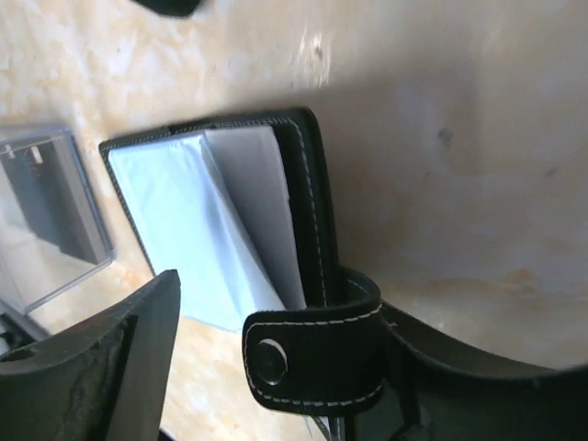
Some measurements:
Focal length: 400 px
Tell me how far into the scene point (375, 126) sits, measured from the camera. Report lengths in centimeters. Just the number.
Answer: 11.9
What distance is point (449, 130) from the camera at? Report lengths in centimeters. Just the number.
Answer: 10.8
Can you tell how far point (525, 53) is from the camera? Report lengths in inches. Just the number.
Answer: 3.6
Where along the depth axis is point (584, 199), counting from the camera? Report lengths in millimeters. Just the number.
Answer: 98
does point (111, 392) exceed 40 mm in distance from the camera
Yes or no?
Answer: yes
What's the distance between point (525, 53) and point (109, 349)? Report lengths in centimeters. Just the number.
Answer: 11.1
